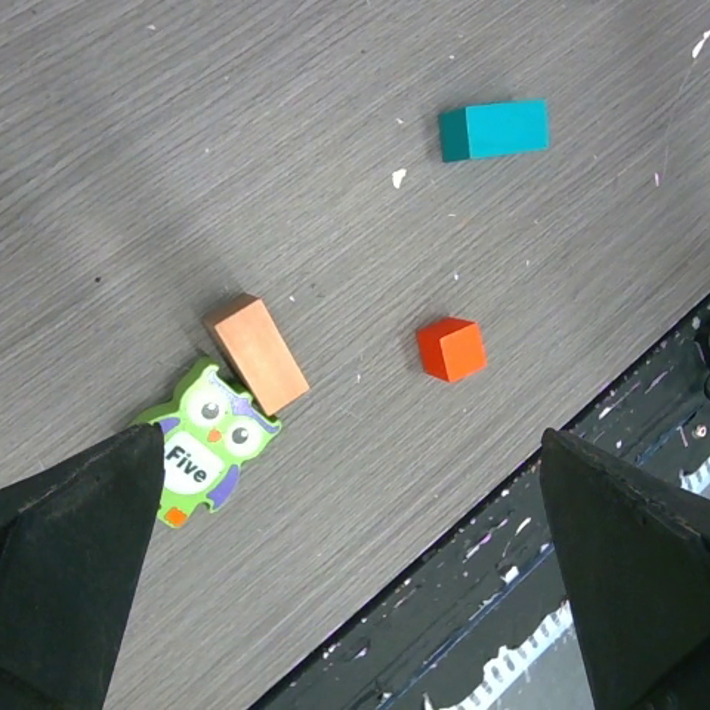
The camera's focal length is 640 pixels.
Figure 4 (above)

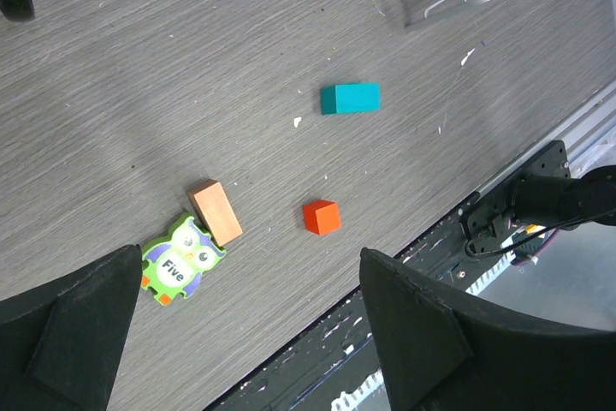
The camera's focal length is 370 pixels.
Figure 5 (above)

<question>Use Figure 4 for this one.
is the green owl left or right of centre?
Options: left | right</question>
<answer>left</answer>
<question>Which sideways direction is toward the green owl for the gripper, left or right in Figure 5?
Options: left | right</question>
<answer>left</answer>
